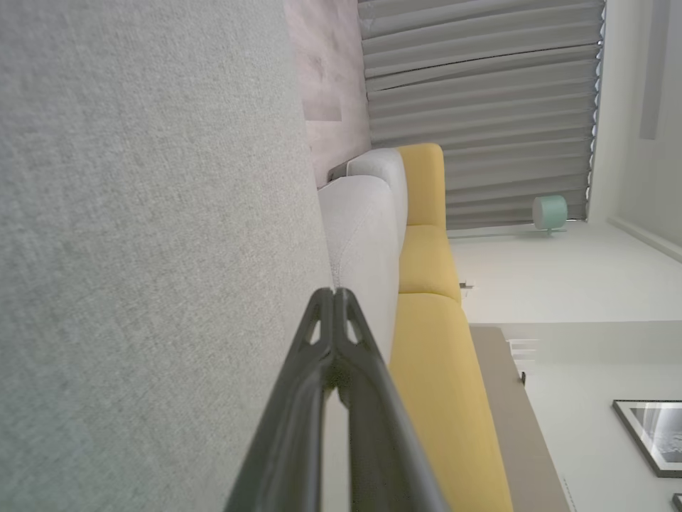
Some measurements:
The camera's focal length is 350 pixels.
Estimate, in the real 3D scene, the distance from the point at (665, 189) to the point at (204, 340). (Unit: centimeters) 366.5
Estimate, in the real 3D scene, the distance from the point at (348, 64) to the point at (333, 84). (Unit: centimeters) 60.6
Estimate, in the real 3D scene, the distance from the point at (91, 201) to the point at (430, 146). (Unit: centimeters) 289.1
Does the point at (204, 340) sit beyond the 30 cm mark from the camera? No
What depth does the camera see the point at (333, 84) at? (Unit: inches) 81.2
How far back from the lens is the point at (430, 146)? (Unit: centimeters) 277.1
